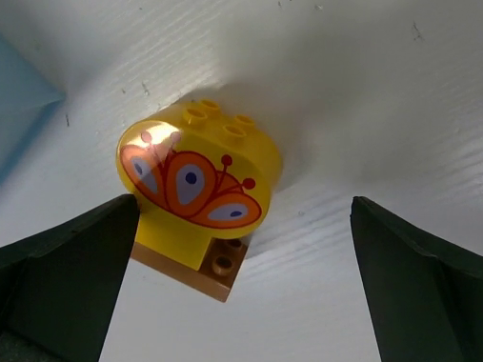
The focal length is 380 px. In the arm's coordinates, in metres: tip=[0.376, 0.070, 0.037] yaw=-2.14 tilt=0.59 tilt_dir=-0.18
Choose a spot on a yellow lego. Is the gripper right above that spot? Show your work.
Yellow lego: at (198, 165)
Where the gripper would land: (242, 205)
Gap right in the picture ≈ -0.014 m
Gap up in the picture ≈ 0.018 m
Picture right, in the arm's axes = (cos(yaw), sin(yaw)) = (cos(-2.14), sin(-2.14)) = (-0.539, -0.842)
Picture up, in the arm's axes = (-sin(yaw), cos(yaw)) = (0.842, -0.539)
Move = gap right · picture right + gap up · picture up = -0.014 · (-0.539, -0.842) + 0.018 · (0.842, -0.539) = (0.023, 0.002) m
Goal = tip + move = (0.376, 0.070) + (0.023, 0.002) = (0.399, 0.072) m
Length of the move = √(0.023² + 0.002²) = 0.023 m
Lined up (within 0.02 m)? 0.023 ≥ 0.02, so no
